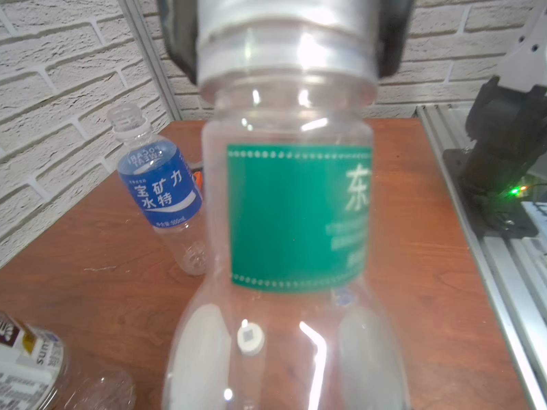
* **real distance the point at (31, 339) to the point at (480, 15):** 77.3 centimeters
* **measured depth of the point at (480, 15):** 44.5 centimeters
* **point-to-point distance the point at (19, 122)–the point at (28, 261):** 23.9 centimeters
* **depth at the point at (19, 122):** 44.9 centimeters
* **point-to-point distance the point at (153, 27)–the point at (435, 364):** 86.2 centimeters
